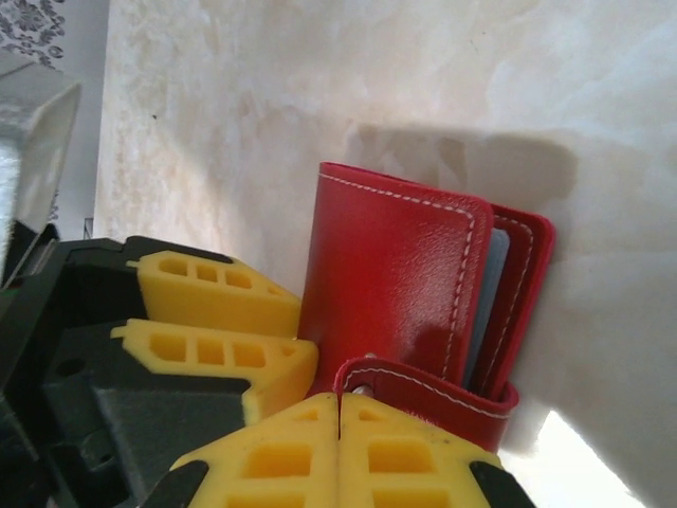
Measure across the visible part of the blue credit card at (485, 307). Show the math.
Actual size ≈ 3.5 cm
Opposite edges: (473, 369), (502, 230)
Size in pixels = √((502 − 473)² + (369 − 230)²) = 142 px
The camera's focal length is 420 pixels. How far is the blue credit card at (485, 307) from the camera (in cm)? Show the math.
Distance = focal length × actual size ÷ size in pixels = 420 × 3.5 ÷ 142 = 10.4 cm
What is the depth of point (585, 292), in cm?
9.1
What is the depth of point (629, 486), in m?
0.086
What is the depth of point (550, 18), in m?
0.095
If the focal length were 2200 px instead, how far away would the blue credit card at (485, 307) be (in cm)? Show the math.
Distance = focal length × actual size ÷ size in pixels = 2200 × 3.5 ÷ 142 = 54.2 cm
